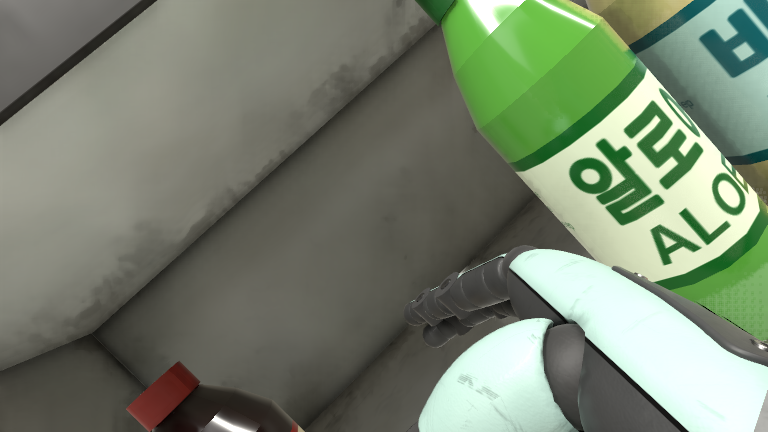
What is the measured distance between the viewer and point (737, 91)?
17.3 cm

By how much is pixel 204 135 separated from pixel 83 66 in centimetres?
12.8

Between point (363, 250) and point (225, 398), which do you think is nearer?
point (225, 398)

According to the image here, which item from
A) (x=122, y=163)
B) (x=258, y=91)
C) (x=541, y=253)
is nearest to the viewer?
(x=541, y=253)

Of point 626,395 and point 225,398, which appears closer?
point 626,395

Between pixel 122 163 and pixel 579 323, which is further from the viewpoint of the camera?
pixel 122 163

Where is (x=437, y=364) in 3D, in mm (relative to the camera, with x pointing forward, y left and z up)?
(372, -52, -145)

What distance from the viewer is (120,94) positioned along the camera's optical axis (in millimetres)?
184

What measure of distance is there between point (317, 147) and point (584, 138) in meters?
0.414

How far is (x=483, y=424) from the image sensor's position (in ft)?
0.234

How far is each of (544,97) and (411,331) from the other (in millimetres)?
401

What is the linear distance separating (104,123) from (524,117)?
0.659ft

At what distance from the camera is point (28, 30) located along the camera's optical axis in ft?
0.401

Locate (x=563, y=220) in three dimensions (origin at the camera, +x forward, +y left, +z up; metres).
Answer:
(0.185, -0.087, -0.002)

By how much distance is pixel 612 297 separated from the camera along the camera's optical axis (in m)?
0.071

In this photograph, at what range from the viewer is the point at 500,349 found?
0.075 m

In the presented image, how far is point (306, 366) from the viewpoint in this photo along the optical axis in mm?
511

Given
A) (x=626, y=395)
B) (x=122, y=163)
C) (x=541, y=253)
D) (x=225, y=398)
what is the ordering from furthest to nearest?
1. (x=122, y=163)
2. (x=225, y=398)
3. (x=541, y=253)
4. (x=626, y=395)

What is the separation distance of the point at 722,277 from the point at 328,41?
0.297 metres

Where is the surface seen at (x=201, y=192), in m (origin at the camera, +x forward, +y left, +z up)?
(0.374, 0.179, 0.023)

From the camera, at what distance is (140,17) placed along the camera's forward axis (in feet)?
0.515

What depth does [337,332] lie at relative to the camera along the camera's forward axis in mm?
517

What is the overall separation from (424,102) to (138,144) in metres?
0.394
